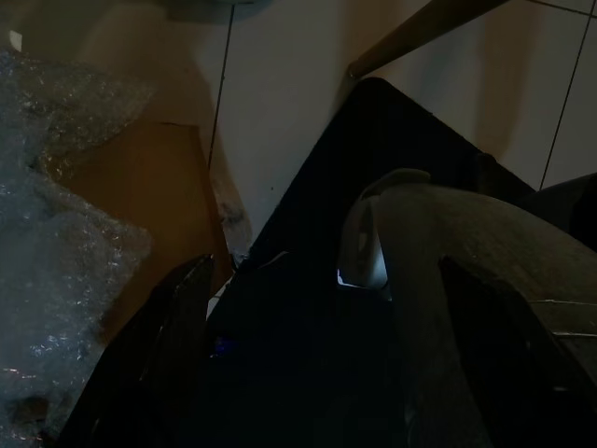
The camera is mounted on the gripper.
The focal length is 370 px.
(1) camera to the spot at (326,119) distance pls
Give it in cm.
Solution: 55.7
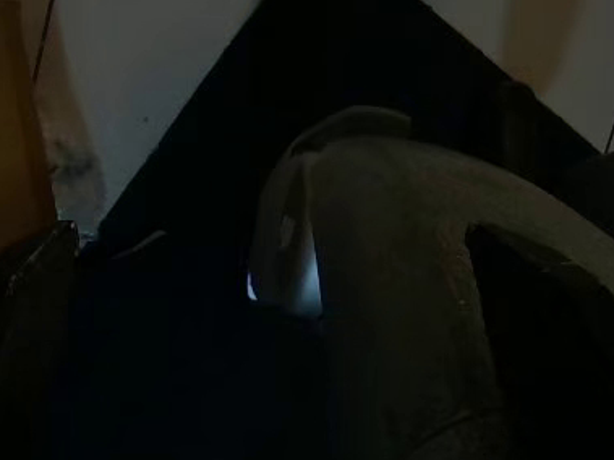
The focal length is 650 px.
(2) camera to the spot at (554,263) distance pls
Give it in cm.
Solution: 9.7
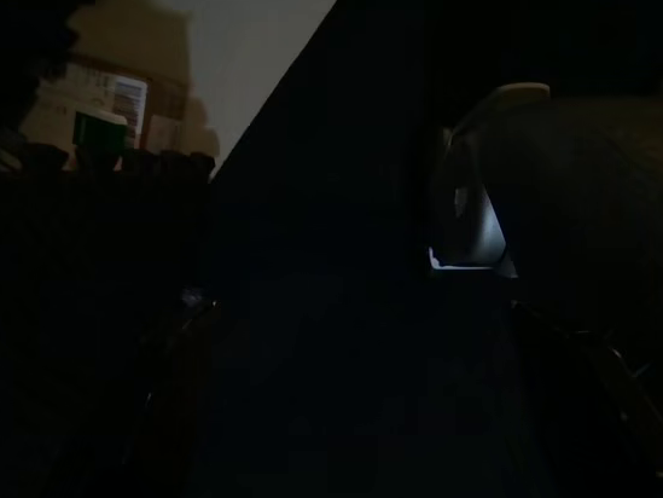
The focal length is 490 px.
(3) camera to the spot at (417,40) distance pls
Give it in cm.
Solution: 52.3
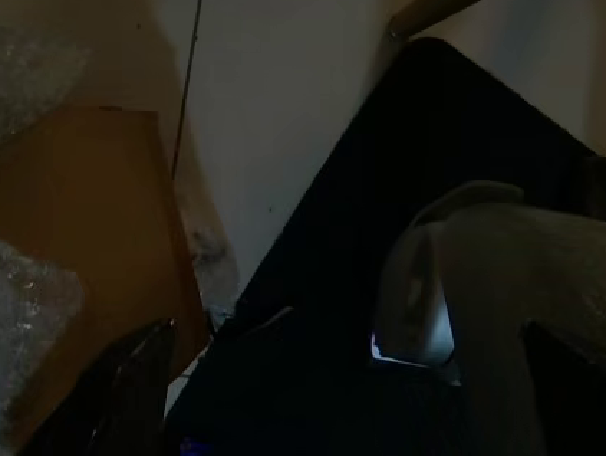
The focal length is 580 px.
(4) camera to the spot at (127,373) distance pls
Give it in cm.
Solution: 8.6
